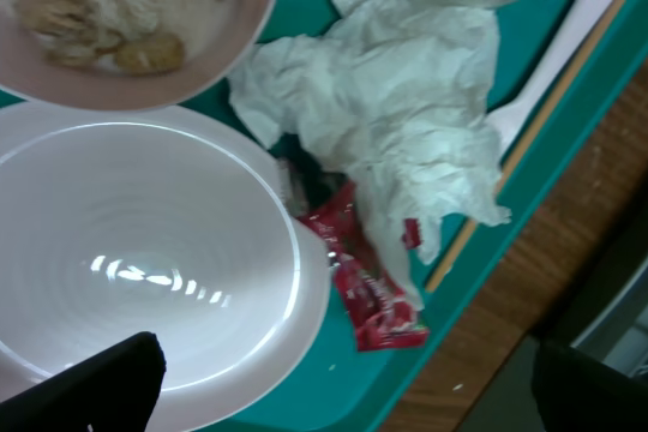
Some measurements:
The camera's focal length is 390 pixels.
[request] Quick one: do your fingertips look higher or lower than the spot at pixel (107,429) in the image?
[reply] Higher.
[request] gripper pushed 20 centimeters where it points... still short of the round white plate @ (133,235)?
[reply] No.
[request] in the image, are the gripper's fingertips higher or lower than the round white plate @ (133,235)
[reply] Lower.
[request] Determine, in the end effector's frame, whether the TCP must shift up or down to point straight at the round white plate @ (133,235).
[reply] Down.
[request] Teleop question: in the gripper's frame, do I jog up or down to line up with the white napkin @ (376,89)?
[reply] Up.
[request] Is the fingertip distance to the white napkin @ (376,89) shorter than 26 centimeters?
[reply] Yes.
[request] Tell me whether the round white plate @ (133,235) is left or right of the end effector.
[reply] left
